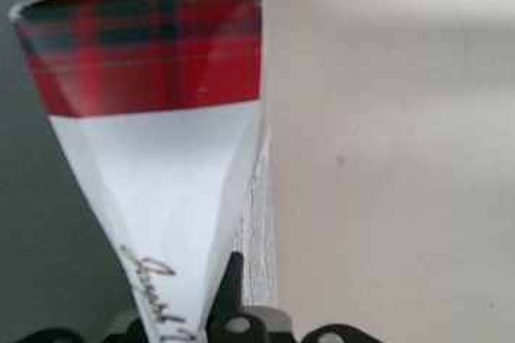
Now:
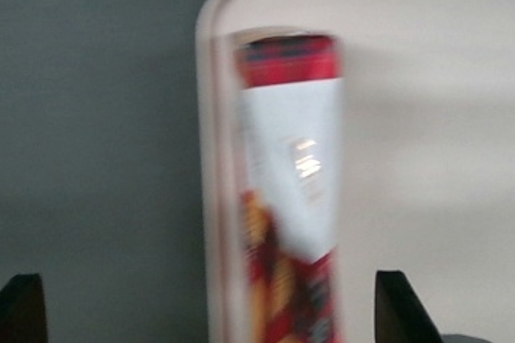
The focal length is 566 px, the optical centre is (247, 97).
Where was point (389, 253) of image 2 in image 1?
[443, 242]
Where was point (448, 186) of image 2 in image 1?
out of view
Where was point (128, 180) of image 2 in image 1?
hidden
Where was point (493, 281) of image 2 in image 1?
out of view
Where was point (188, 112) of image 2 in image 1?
hidden
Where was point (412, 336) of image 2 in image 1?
on the gripper
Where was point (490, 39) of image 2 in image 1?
out of view
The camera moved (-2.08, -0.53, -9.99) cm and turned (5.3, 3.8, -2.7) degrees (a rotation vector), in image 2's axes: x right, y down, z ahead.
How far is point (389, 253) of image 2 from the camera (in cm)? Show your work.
Match in image 1: (443, 242)
Lens distortion: small
With the camera's turn undone = (443, 242) rotated by (-5.3, -3.8, 2.7) degrees = (399, 304)
Shift in y = 304 - 253 = 51 px
Pixels from centre = 304 - 97 = 207 px
Depth = (focal length * move down - pixels from centre * move ahead) / shift = (566 * (-0.53) - 207 * (-9.99)) / 51 = (-299.98 - (-2067.93)) / 51 = 1767.95 / 51 = 34.7 cm
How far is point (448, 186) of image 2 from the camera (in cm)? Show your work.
Match in image 1: out of view, so can't triangulate
Estimated depth ~ 34.3 cm
